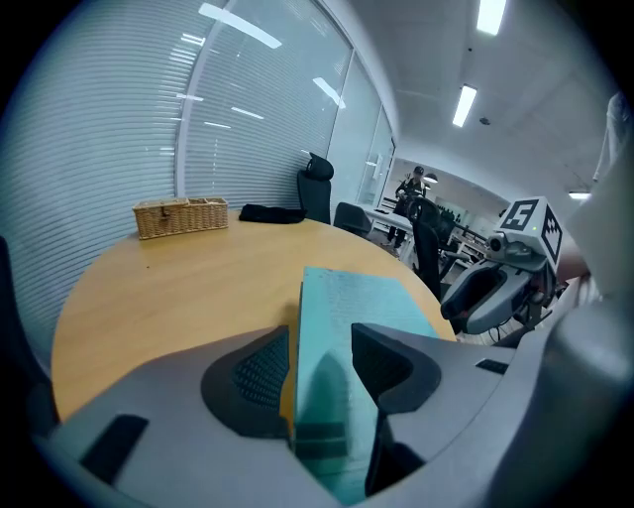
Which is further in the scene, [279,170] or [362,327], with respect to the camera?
[279,170]

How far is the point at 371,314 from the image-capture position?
13.7cm

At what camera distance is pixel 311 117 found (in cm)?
83.8

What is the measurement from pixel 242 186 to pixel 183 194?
0.304 m

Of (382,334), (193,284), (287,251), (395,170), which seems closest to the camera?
(382,334)

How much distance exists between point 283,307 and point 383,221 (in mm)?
1782

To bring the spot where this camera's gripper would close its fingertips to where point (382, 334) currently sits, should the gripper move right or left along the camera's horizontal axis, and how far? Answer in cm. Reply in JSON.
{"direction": "right", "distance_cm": 2.9}

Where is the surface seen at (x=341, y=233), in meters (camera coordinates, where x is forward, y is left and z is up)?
(0.707, -0.114, 0.095)

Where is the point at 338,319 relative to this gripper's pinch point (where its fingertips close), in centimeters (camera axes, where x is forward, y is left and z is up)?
(1.7, -1.1, -0.6)

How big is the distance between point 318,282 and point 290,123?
102.2cm

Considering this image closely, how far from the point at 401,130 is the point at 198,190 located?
4.306m

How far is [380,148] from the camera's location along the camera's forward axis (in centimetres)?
215.8

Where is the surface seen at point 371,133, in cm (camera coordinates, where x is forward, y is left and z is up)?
(167.4, -75.2, 165.8)

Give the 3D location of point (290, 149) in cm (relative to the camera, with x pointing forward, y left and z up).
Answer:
(85.4, 17.4, 67.9)

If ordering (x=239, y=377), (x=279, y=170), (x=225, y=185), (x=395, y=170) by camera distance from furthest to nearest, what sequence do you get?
(x=395, y=170)
(x=279, y=170)
(x=225, y=185)
(x=239, y=377)

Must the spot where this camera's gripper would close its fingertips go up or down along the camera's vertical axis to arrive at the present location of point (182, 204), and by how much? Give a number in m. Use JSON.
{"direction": "up", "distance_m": 0.198}

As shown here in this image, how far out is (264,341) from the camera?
2.78 inches

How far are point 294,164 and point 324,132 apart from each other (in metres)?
0.415

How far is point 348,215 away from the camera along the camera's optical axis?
1451 millimetres

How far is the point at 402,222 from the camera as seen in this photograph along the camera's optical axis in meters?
1.637

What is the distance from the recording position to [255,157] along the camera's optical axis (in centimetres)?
69.2

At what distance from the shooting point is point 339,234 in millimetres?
684

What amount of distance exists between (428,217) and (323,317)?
0.853m

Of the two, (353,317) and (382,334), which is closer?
(382,334)

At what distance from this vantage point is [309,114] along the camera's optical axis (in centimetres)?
81.3

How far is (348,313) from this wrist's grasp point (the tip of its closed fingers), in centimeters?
3.2

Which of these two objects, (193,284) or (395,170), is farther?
(395,170)
